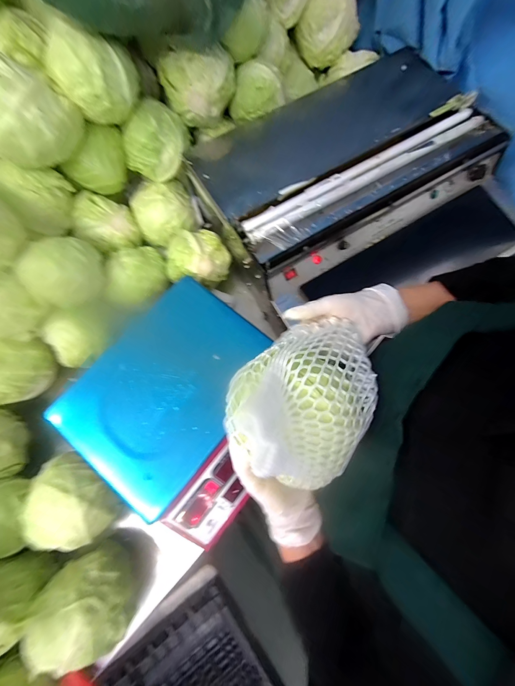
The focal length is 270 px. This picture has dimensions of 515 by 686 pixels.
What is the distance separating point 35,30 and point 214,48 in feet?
0.812

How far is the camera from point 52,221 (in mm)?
445

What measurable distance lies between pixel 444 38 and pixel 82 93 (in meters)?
0.570

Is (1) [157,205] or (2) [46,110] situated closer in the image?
(2) [46,110]

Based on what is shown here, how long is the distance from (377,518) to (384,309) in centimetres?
22.2

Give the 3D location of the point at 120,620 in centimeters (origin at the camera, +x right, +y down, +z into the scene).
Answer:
(-17.8, 36.1, 35.1)

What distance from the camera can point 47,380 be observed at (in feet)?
1.553

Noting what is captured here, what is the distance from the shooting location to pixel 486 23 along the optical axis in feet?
1.541

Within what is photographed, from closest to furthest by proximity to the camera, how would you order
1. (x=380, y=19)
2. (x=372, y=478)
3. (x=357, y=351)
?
1. (x=372, y=478)
2. (x=357, y=351)
3. (x=380, y=19)

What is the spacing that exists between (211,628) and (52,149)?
78.7cm

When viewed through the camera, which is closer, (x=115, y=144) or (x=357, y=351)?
(x=357, y=351)

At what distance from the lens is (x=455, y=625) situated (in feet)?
0.455

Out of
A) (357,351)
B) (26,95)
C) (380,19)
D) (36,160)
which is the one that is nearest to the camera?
(357,351)

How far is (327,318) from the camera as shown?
0.992 ft

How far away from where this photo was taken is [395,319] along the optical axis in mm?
329

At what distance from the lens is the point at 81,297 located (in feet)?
1.356

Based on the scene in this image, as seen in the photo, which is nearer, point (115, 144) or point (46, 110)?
point (46, 110)

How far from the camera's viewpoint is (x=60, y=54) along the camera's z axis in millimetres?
348

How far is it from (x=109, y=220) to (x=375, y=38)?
63.0cm

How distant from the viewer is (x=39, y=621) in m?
0.326

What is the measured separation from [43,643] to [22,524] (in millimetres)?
136

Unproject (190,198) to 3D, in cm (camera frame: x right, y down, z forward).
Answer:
(-13.7, -29.4, 54.9)

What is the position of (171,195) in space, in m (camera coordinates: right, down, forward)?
(-0.161, -0.275, 0.503)
